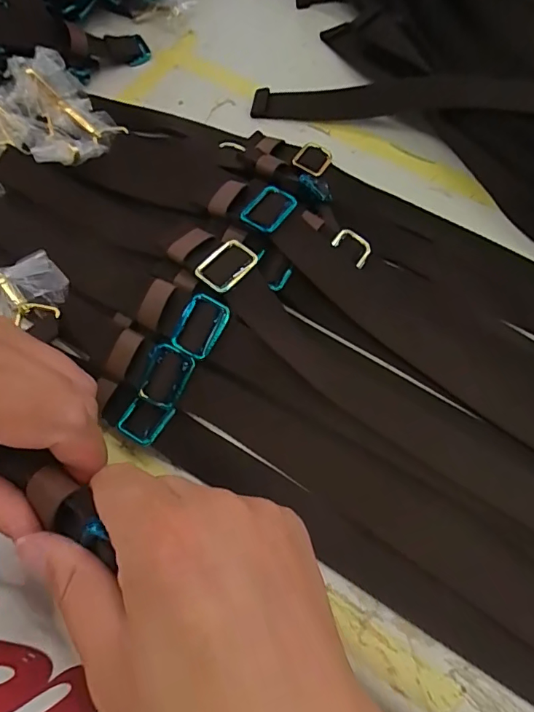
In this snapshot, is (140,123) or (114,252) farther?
(140,123)

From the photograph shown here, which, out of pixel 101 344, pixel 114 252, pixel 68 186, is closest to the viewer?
pixel 101 344

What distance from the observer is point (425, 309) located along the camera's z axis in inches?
13.89

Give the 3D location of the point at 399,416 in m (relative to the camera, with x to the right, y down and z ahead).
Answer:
(0.099, 0.045, 0.338)

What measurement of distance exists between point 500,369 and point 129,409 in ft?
0.897

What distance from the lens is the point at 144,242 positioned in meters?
0.392

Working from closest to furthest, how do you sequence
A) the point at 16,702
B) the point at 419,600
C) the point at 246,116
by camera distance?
the point at 16,702
the point at 419,600
the point at 246,116

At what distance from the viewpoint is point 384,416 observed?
338 millimetres

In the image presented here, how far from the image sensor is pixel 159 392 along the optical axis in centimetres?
33.2

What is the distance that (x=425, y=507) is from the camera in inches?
12.50

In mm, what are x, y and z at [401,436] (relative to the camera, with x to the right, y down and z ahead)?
(100, 59, 334)

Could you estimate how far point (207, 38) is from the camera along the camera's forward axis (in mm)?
536

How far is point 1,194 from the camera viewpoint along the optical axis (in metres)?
0.437

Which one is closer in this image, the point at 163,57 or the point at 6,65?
the point at 6,65

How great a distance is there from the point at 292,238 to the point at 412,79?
217 mm

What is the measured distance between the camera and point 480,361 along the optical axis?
33.1cm

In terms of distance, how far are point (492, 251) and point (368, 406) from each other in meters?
0.188

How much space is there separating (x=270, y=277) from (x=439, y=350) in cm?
14.0

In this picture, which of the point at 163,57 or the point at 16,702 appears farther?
the point at 163,57

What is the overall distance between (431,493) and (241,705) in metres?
0.231

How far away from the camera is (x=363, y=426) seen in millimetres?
337

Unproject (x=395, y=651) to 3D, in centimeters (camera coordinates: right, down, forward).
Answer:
(8.1, 18.6, 28.4)

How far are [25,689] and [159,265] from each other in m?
0.275
